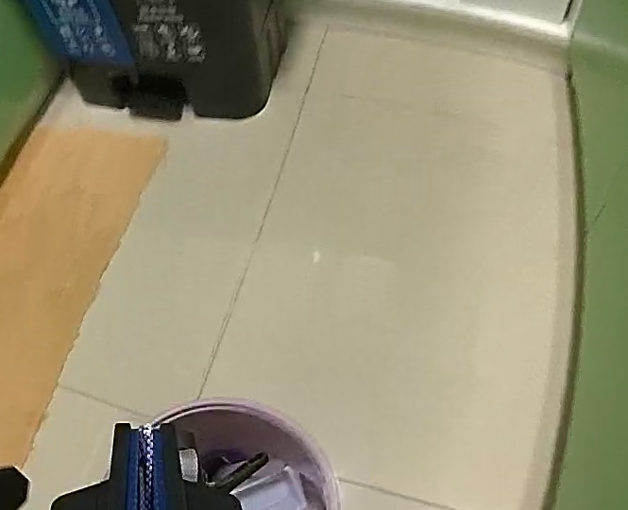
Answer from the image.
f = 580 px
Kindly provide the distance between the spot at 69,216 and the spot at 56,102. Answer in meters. 0.287 meters.
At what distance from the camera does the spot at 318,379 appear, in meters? 0.719 meters.
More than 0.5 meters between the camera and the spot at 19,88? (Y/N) Y.
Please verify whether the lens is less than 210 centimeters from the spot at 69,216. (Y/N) Y.
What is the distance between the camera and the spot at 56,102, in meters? 0.991 meters.
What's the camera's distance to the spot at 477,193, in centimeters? 85.3 centimeters.
